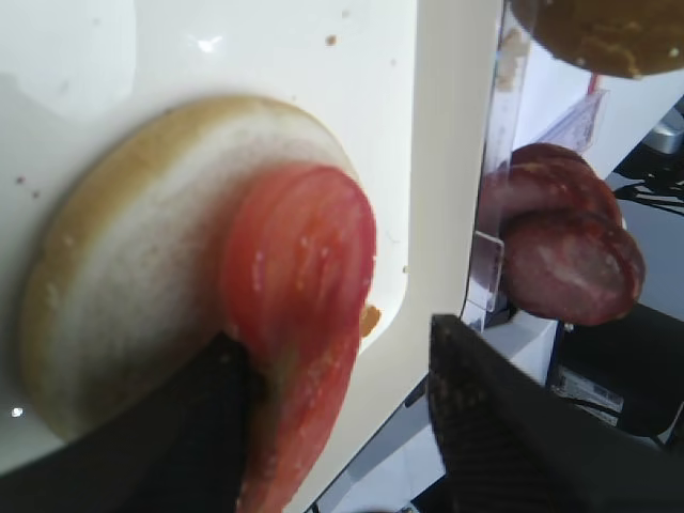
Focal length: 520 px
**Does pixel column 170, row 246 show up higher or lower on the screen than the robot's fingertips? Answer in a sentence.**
Pixel column 170, row 246 is higher in the picture.

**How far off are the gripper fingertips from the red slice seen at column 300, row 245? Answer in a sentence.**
The Euclidean distance from the gripper fingertips to the red slice seen at column 300, row 245 is 3.2 centimeters.

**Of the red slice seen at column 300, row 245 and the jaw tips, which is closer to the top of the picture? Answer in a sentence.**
The red slice seen at column 300, row 245 is nearer the top of the picture than the jaw tips.

